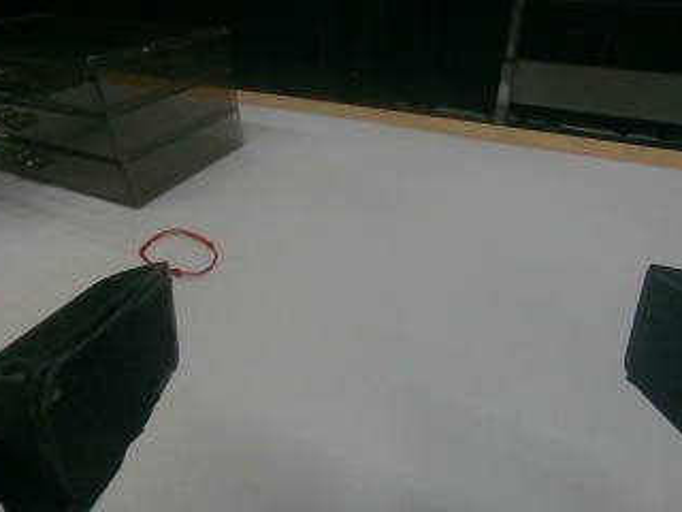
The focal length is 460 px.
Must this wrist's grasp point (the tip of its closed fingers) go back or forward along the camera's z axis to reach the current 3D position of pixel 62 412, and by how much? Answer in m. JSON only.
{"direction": "back", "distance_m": 0.053}

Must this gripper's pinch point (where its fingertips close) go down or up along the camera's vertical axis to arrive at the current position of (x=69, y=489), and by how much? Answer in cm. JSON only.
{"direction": "down", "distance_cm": 2.4}

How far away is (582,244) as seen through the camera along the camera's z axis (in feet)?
0.95

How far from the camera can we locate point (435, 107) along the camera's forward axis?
6.963 ft

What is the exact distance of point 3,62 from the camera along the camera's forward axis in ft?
1.10

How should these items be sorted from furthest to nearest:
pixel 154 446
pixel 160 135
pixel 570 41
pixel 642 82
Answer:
pixel 570 41, pixel 642 82, pixel 160 135, pixel 154 446

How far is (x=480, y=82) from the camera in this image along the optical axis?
1.99 meters

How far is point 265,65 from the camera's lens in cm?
159.3

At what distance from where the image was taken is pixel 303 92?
1645 millimetres

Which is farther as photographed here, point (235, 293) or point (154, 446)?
point (235, 293)

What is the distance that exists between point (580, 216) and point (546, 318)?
115mm

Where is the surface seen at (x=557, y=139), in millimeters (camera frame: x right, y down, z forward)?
(219, -118, 461)

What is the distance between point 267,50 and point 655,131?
134.5 cm

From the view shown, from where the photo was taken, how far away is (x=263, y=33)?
154.8cm

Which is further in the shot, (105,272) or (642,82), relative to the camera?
(642,82)

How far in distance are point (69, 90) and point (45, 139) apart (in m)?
0.06

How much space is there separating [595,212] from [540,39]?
5.486ft

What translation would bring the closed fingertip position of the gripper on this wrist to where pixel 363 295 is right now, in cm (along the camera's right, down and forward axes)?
(0.1, 1.6, 14.7)

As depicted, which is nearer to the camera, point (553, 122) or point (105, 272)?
point (105, 272)

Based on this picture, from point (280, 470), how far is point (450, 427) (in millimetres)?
71

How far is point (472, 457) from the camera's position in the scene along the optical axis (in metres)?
0.18

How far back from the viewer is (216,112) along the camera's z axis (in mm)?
395

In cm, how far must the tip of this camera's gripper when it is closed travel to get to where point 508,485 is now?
11.0

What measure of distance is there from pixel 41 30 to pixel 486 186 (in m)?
0.44

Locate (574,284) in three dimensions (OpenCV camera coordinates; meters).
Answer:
(0.132, 0.016, 0.258)

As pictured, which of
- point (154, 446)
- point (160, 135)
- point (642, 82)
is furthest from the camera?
point (642, 82)

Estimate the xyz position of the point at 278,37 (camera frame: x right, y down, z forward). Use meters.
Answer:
(-0.214, -0.747, 1.582)
